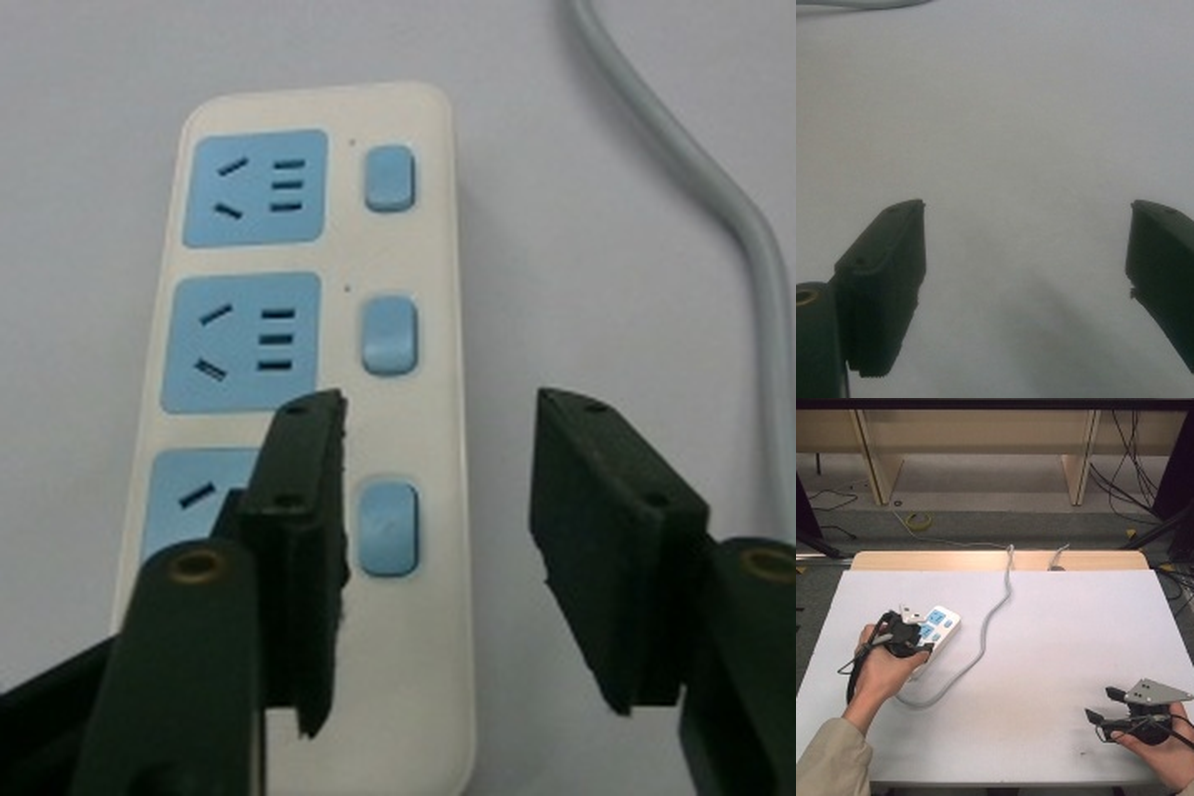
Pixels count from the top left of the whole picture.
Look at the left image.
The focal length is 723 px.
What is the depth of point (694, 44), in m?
0.219
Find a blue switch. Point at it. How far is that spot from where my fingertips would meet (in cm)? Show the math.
Where the fingertips would meet: at (442, 446), depth ≈ 11.4 cm
Blue switch: at (390, 339), depth ≈ 15.5 cm
Ahead = object depth - fingertip depth = 15.5 - 11.4 = 4.1 cm
Right of the fingertips ≈ -0.8 cm
Down from the fingertips ≈ -2.0 cm
Straight-line distance = √(ahead² + right² + down²) = √(4.1² + (-0.8)² + (-2.0)²) = 4.6 cm
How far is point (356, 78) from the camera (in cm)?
22.7
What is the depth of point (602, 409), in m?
0.094
